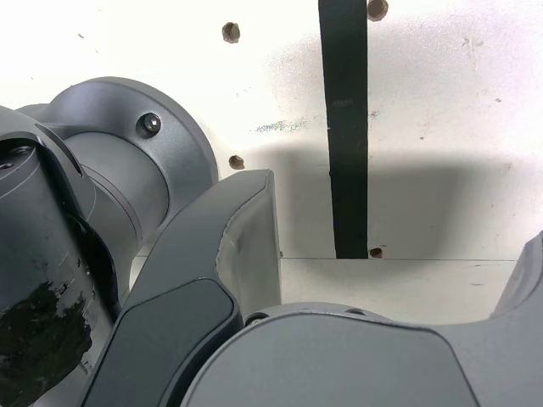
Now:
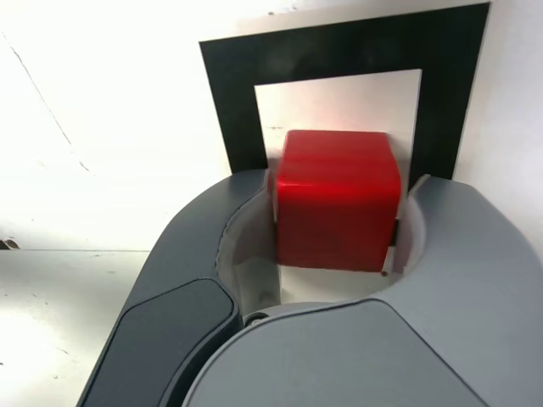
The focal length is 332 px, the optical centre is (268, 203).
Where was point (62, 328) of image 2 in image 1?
hidden
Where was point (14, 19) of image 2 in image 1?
out of view
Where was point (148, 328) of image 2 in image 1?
on the gripper
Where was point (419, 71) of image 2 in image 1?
out of view
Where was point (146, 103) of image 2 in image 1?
out of view
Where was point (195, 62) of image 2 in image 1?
out of view
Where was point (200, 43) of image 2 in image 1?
out of view
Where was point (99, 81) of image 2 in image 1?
out of view
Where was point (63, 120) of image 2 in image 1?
out of view
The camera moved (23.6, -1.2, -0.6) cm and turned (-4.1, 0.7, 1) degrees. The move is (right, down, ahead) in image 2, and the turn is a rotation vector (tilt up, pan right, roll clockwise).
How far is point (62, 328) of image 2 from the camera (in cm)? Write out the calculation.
In image 1: hidden, so can't triangulate
Depth ≈ 28.2 cm
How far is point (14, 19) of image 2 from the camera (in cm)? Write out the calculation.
In image 1: out of view, so can't triangulate
Depth ≈ 12.8 cm
